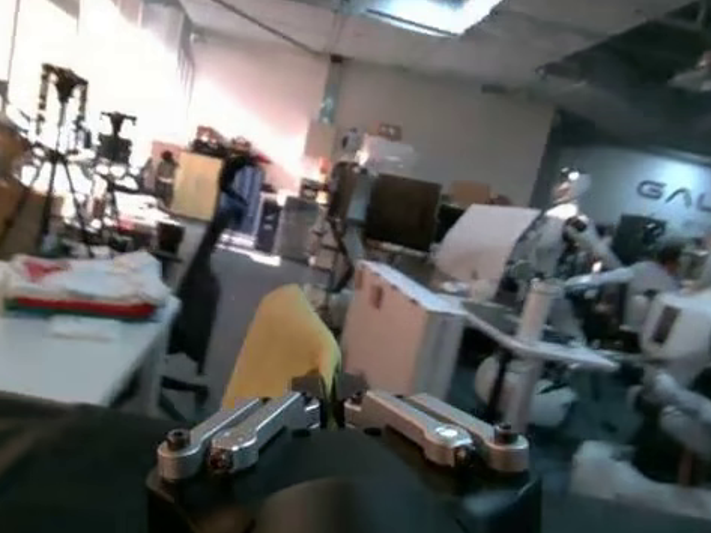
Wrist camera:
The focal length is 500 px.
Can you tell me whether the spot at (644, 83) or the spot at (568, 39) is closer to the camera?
That would be the spot at (568, 39).

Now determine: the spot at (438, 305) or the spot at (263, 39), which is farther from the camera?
The spot at (263, 39) is the more distant one.

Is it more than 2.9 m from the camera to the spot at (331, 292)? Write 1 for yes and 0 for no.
1

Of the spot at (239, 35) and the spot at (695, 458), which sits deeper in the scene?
The spot at (239, 35), by depth.

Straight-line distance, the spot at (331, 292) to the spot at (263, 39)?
About 4.69 m.

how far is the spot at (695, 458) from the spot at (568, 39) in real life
About 5.10 m apart.

